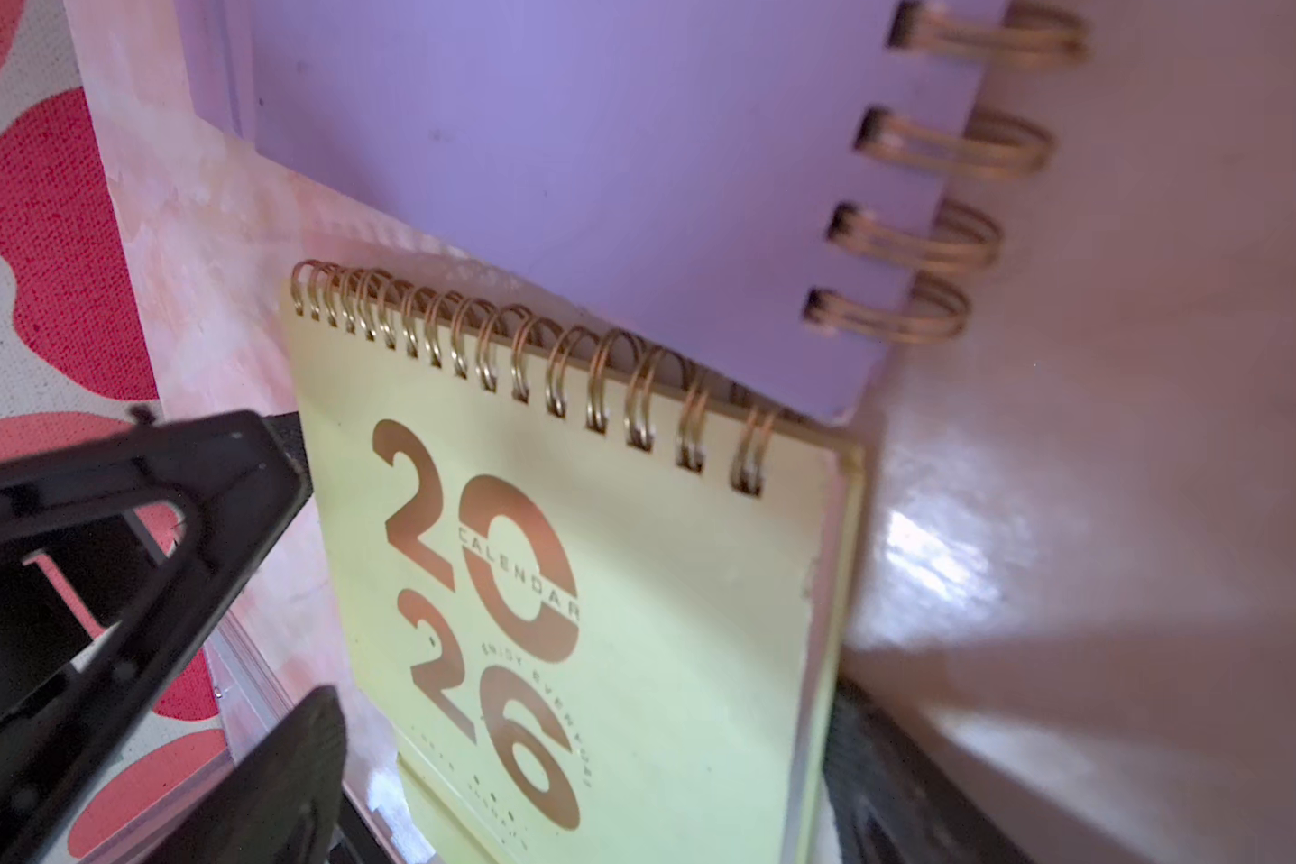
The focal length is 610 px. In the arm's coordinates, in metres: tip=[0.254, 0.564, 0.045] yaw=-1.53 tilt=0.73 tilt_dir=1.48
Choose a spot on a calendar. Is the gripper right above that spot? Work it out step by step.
Calendar: at (597, 603)
Where the gripper would land: (638, 665)
Gap right in the image ≈ -0.009 m
Gap up in the image ≈ 0.008 m
Image right, in the arm's axes = (cos(yaw), sin(yaw)) = (cos(-1.53), sin(-1.53)) = (0.041, -0.999)
Image up, in the arm's axes = (-sin(yaw), cos(yaw)) = (0.999, 0.041)
Move = gap right · image right + gap up · image up = -0.009 · (0.041, -0.999) + 0.008 · (0.999, 0.041) = (0.008, 0.009) m
Goal = tip + move = (0.254, 0.564) + (0.008, 0.009) = (0.262, 0.573) m
Distance to move = √(0.008² + 0.009²) = 0.012 m
Lined up (within 0.02 m)? 0.012 < 0.02, so yes
